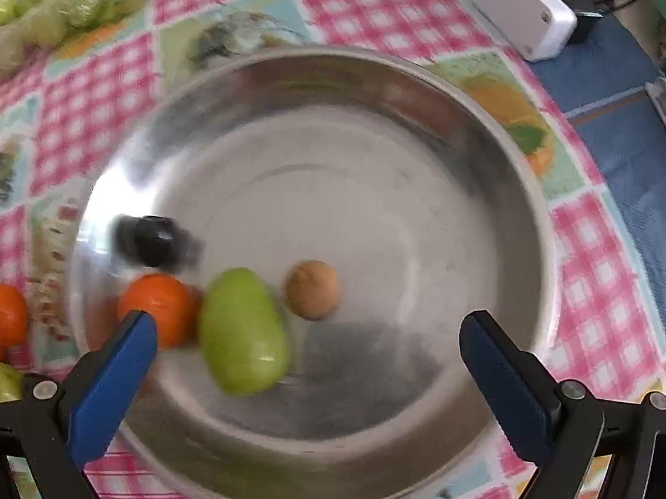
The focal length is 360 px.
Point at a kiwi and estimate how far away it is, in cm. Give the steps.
Pixel: (313, 290)
Opposite edges: (285, 276), (339, 303)
Size in the image = sqrt((339 - 285)^2 + (303 - 276)^2) = 60 px
Physical size: about 2.6 cm
Depth = focal length * physical size / size in the image = 360 * 2.6 / 60 = 15.6 cm
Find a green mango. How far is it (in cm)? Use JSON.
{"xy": [244, 331], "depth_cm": 13.5}
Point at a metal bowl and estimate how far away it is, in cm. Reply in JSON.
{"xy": [425, 136], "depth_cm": 18.5}
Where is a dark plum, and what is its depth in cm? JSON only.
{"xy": [155, 241], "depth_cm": 16.9}
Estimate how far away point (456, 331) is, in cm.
15.4
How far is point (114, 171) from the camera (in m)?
0.176
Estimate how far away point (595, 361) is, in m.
0.134
